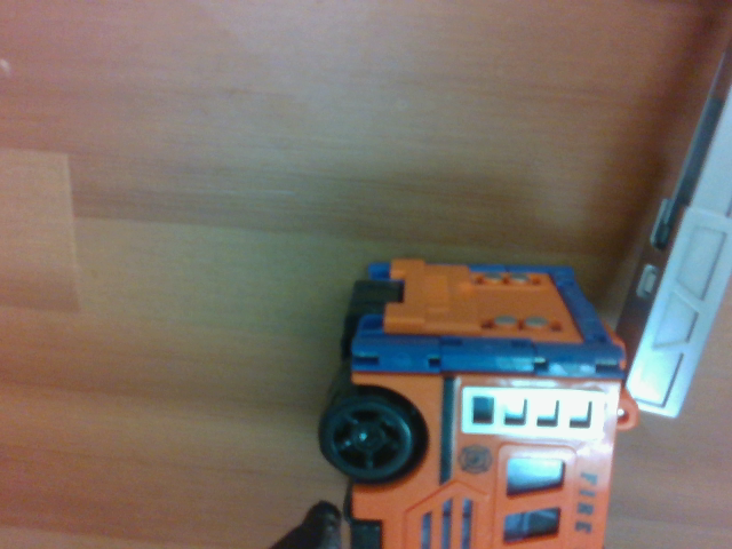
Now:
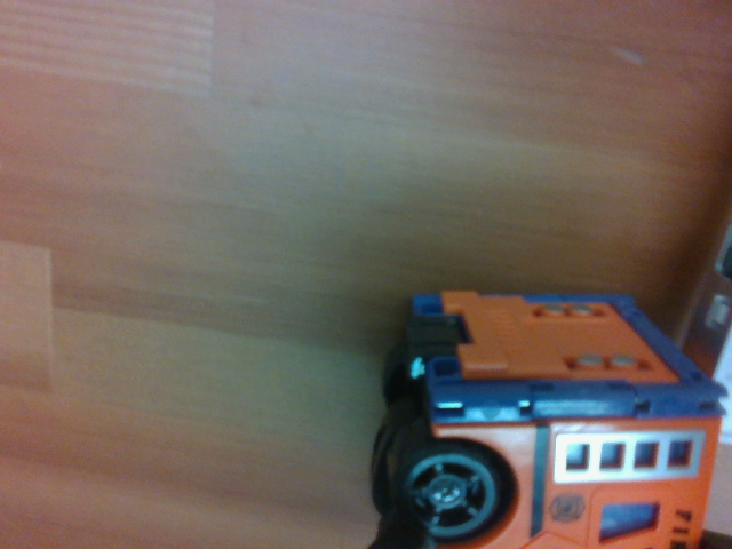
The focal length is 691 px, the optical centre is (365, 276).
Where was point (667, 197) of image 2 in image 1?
[660, 45]
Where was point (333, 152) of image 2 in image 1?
[332, 27]
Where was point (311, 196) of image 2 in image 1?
[313, 75]
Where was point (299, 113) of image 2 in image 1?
out of view
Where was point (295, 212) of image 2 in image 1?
[298, 93]
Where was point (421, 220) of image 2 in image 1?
[423, 90]
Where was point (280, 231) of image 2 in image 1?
[285, 114]
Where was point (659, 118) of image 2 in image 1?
out of view
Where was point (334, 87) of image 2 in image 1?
out of view
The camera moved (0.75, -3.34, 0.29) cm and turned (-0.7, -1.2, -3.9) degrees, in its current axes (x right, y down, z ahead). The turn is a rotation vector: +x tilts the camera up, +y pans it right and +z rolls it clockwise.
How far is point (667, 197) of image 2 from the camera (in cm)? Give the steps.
Same point in image 1: (660, 45)
Lens distortion: small
With the camera's turn undone = (660, 45) rotated by (0.7, 1.2, 3.9) degrees = (694, 55)
Disparity in y = 55 - 197 = -142 px
Pixels from centre = 55 - 276 = -221 px
Depth = (focal length * move down - pixels from centre * move ahead) / disparity = (691 * (-3.34) - (-221) * 0.29) / (-142) = (-2307.94 - (-64.09)) / (-142) = -2243.85 / (-142) = 15.8 cm
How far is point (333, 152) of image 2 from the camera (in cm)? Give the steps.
Same point in image 1: (332, 27)
Lens distortion: small
With the camera's turn undone = (332, 27) rotated by (0.7, 1.2, 3.9) degrees = (364, 16)
Disparity in y = 16 - 152 = -136 px
Pixels from centre = 16 - 276 = -260 px
Depth = (focal length * move down - pixels from centre * move ahead) / disparity = (691 * (-3.34) - (-260) * 0.29) / (-136) = (-2307.94 - (-75.4)) / (-136) = -2232.54 / (-136) = 16.4 cm
